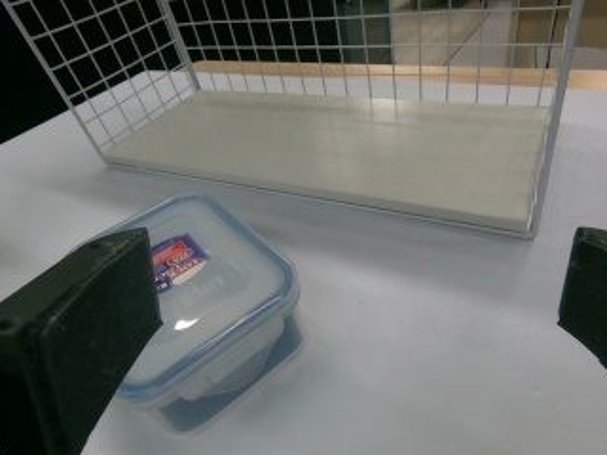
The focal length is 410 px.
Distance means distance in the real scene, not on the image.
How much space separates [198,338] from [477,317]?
13.6 centimetres

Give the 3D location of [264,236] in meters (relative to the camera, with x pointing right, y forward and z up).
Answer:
(-0.027, 0.295, -0.006)

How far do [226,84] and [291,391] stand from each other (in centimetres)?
45.5

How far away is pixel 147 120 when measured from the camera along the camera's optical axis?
503mm

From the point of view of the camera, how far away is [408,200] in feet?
0.888

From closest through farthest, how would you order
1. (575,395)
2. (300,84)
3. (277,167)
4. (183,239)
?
1. (575,395)
2. (183,239)
3. (277,167)
4. (300,84)

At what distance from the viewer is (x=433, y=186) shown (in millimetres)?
275

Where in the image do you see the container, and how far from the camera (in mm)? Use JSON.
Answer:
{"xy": [207, 304], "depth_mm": 186}

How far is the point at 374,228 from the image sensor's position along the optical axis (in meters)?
0.274

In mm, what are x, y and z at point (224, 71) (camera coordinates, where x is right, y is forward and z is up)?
(-112, 601, 225)

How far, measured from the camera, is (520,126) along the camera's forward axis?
1.018 ft

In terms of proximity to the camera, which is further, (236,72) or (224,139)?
(236,72)

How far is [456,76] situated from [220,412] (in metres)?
0.397

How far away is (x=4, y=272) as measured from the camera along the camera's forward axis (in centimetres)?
33.2

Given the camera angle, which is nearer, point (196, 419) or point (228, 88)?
point (196, 419)

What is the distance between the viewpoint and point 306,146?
1.168ft

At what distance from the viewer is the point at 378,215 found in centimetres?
28.5

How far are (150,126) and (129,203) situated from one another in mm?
133
